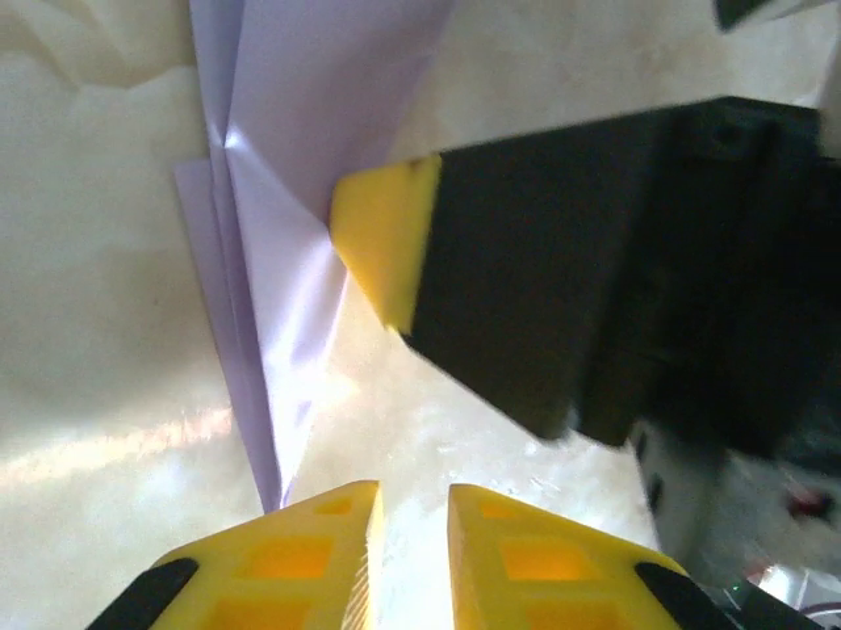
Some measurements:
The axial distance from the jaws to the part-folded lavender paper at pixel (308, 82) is 5.2 centimeters.
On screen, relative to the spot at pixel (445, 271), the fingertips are lower.
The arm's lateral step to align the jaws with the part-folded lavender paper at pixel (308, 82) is 2.3 centimeters to the left.
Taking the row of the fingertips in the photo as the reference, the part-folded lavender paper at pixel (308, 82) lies above it.
